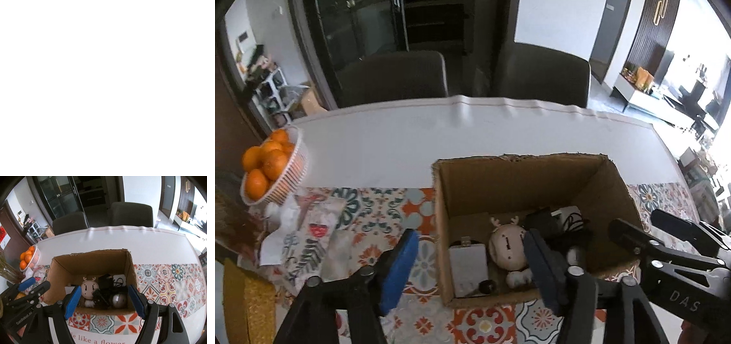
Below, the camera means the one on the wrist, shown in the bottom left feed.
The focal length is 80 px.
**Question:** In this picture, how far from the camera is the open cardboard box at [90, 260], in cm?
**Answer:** 23.0 centimeters

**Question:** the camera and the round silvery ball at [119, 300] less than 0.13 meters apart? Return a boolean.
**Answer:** False

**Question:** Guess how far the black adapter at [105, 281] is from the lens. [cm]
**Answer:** 27.1 centimeters

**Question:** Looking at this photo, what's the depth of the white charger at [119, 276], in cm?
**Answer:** 27.3 centimeters

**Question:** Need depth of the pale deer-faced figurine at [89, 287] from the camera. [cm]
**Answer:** 27.1 centimeters

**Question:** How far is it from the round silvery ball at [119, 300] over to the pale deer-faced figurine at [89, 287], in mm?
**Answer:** 111 millimeters

